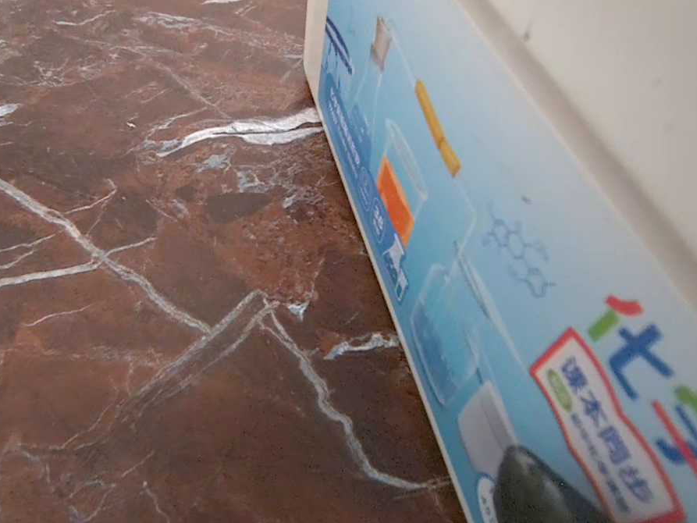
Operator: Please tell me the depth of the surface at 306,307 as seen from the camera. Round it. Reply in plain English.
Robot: The depth of the surface at 306,307 is 20 centimetres.
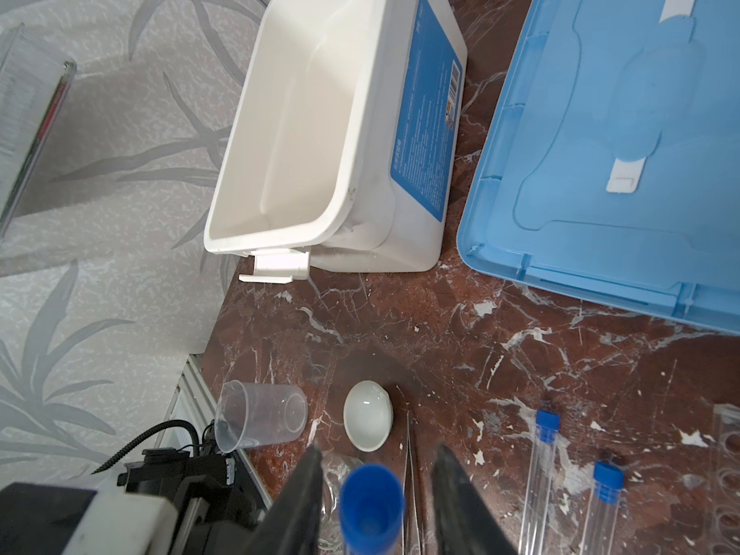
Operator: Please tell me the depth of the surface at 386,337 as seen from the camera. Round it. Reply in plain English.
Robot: The depth of the surface at 386,337 is 37 centimetres.
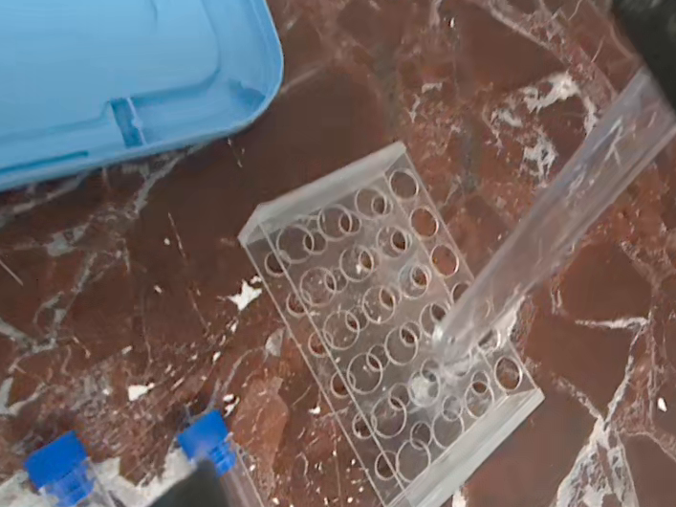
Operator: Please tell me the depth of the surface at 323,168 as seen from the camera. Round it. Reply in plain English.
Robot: The depth of the surface at 323,168 is 33 centimetres.
